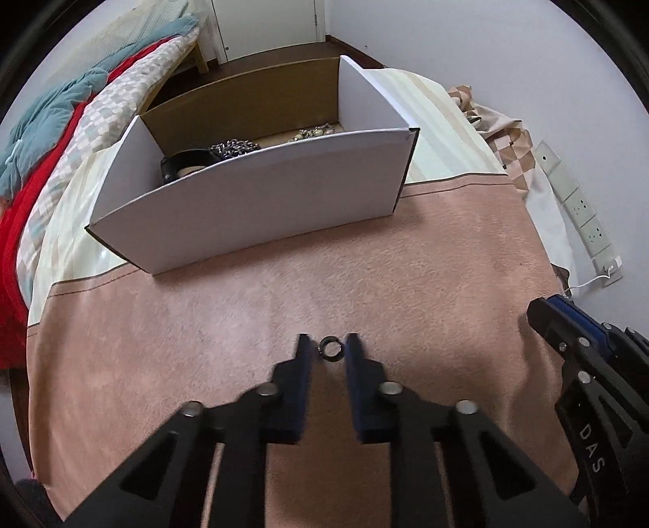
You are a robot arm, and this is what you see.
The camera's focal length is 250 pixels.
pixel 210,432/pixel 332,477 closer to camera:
pixel 210,432
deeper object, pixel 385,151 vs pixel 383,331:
pixel 383,331
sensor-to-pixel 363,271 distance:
148 millimeters
